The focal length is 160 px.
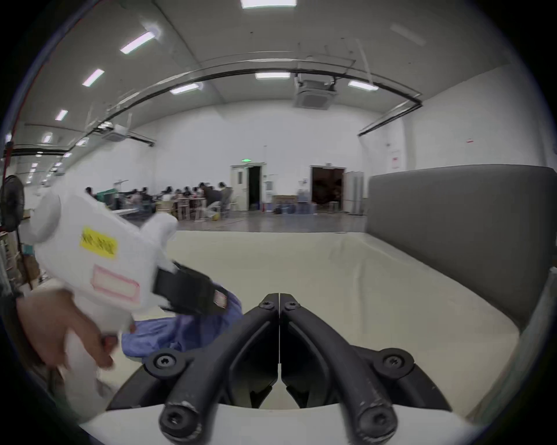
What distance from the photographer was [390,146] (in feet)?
19.862

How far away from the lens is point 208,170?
6.651 metres

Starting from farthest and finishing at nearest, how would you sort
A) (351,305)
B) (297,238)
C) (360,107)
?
1. (360,107)
2. (297,238)
3. (351,305)

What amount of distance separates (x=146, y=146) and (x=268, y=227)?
7904 mm

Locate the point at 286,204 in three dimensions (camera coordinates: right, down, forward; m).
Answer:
(0.311, -0.740, 6.494)

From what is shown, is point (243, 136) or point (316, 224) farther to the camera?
point (243, 136)

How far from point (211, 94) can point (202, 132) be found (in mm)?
1788

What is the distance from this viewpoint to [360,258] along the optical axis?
0.804 m

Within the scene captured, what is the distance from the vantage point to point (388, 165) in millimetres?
6394

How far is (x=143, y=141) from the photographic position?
591.1 cm

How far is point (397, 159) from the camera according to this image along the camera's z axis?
579.2 cm

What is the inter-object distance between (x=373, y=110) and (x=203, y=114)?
8.160 meters

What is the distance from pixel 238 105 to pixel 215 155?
259.5 centimetres

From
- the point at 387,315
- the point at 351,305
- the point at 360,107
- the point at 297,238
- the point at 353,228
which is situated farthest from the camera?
the point at 360,107

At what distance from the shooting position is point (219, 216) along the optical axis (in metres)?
5.459

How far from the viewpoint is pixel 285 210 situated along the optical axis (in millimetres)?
6462

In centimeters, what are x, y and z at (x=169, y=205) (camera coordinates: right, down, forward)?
(-366.6, -57.1, 477.1)

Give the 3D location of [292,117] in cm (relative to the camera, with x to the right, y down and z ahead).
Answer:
(62.3, -469.9, 640.6)

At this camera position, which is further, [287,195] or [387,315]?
[287,195]

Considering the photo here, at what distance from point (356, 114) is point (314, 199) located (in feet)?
16.124

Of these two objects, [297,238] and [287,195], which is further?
[287,195]

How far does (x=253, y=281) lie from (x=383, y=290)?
1.638 ft

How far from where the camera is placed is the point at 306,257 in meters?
0.855
